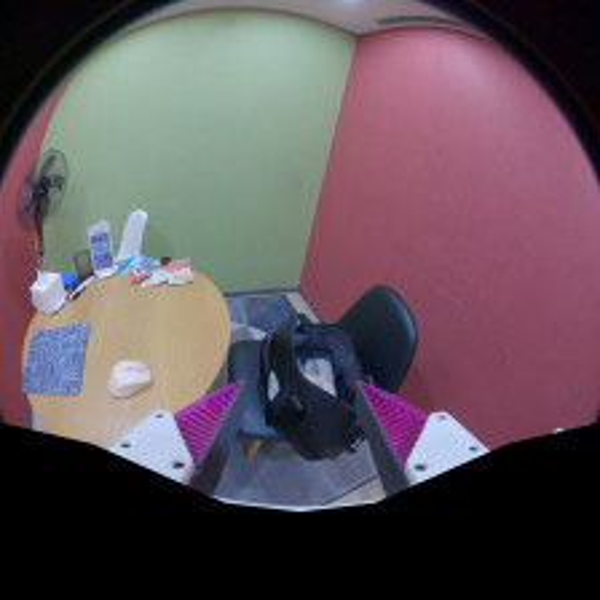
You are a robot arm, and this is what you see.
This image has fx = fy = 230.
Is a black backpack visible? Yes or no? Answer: yes
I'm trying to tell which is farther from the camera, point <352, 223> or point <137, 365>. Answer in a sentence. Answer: Seen from the camera, of point <352, 223> and point <137, 365> the further one is point <352, 223>.
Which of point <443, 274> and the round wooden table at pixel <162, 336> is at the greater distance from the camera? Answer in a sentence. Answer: Between the round wooden table at pixel <162, 336> and point <443, 274>, the one that lies farther from the camera is point <443, 274>.
